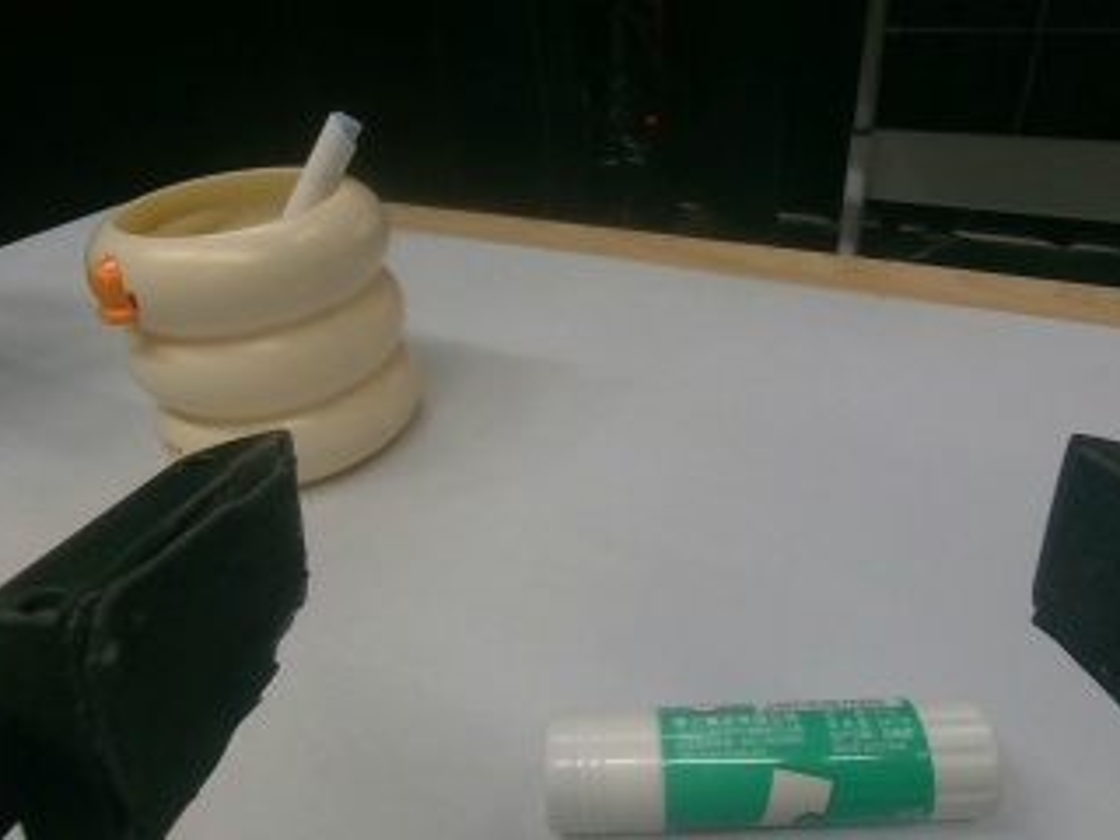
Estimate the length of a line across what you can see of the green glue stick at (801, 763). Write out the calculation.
Physical size ≈ 9.6 cm
Opposite edges: (546, 774), (997, 755)
Size in the image = sqrt((997 - 546)^2 + (774 - 755)^2) = 451 px
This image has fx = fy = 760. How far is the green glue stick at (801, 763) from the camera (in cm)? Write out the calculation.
Depth = focal length * physical size / size in the image = 760 * 9.6 / 451 = 16.2 cm
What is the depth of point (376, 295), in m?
0.278
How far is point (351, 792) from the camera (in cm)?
18.6
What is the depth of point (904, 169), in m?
1.619
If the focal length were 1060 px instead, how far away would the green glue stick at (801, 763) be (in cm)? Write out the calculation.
Depth = focal length * physical size / size in the image = 1060 * 9.6 / 451 = 22.6 cm
